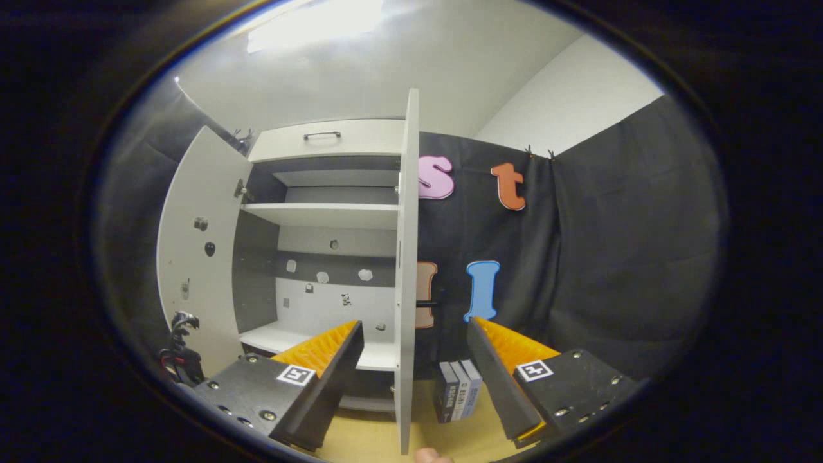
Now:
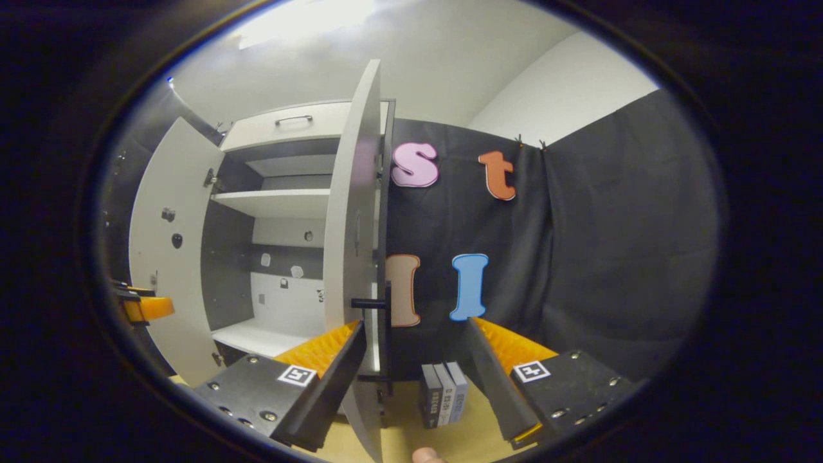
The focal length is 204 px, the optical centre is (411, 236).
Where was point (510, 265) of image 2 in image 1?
[519, 271]
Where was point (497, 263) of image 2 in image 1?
[508, 269]
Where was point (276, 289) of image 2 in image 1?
[301, 293]
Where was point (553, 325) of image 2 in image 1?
[559, 327]
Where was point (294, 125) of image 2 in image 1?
[323, 141]
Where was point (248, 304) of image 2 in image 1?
[273, 308]
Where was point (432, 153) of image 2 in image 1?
[448, 166]
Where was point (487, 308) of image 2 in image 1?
[498, 312]
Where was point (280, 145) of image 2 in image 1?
[309, 159]
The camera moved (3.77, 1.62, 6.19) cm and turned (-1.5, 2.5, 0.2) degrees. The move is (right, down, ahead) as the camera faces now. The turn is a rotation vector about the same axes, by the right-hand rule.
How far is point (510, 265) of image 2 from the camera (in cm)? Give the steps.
In image 1: (519, 271)
Lens distortion: too large to triangulate
Depth by eye ≈ 76.9 cm
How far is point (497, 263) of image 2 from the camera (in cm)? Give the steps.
In image 1: (508, 269)
Lens distortion: too large to triangulate
Depth by eye ≈ 77.5 cm
